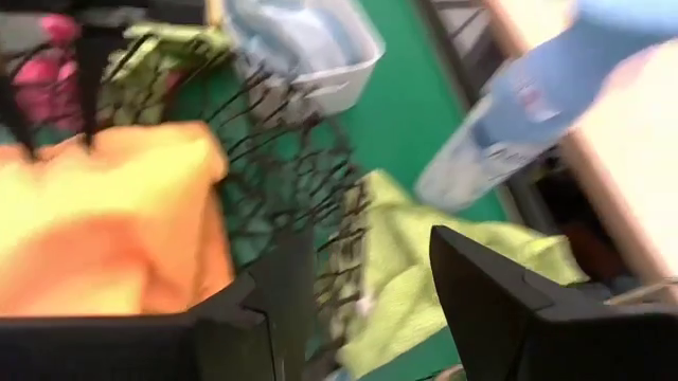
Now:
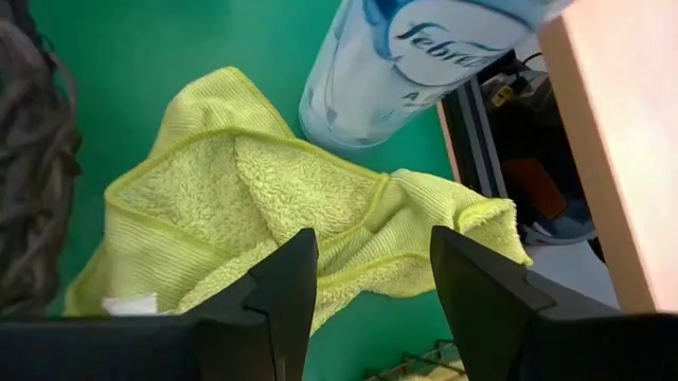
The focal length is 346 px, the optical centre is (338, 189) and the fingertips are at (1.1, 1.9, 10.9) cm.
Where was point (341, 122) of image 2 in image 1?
[452, 195]
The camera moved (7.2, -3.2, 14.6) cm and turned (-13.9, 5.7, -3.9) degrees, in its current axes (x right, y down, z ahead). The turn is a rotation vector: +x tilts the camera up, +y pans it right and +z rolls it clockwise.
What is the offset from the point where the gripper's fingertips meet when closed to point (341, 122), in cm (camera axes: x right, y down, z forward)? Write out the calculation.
Same point in image 1: (452, 195)
Lens distortion: small
Corrected for the turn = (452, 195) rotated by (13.9, -5.7, 3.9) degrees = (419, 117)
Parallax in x = 419 - 341 = 78 px
Pixels from centre = 419 - 338 = 81 px
Depth = (focal length × move right - pixels from centre × move ahead) / parallax = (346 × 7.2 - 81 × 14.6) / 78 = (2491.2 - 1182.6) / 78 = 1308.6 / 78 = 16.8 cm
Right of the camera = (x - centre x) × depth / focal length = (341 - 338) × 16.8 / 346 = 0.1 cm
Down from the camera = (y - centre y) × depth / focal length = (122 - 189) × 16.8 / 346 = -3.3 cm
From the fingertips = (right, down, depth) - fingertips = (0.1, -3.3, 16.8) - (1.1, 1.9, 10.9) = (-1.0, -5.2, 5.9) cm
Would closing now pinch that exact spot? no
